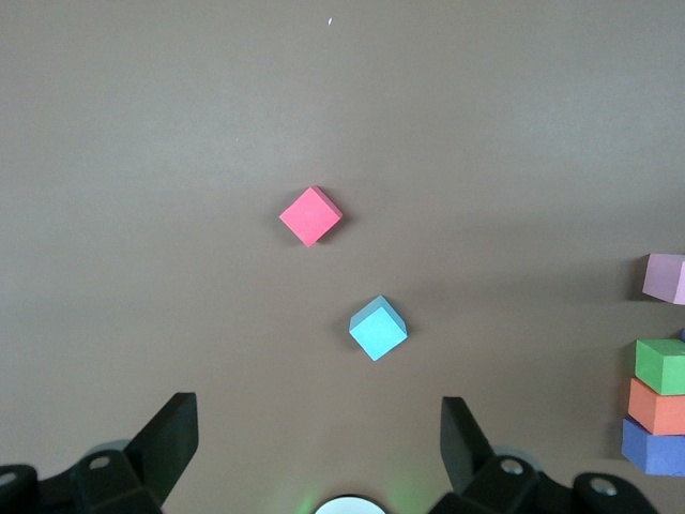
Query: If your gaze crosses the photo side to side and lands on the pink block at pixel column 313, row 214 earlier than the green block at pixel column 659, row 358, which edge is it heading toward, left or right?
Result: right
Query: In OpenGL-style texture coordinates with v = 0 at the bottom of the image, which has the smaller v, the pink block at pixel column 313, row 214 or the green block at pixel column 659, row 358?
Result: the green block
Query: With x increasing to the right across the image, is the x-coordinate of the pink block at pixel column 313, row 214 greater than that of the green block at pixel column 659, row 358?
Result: no
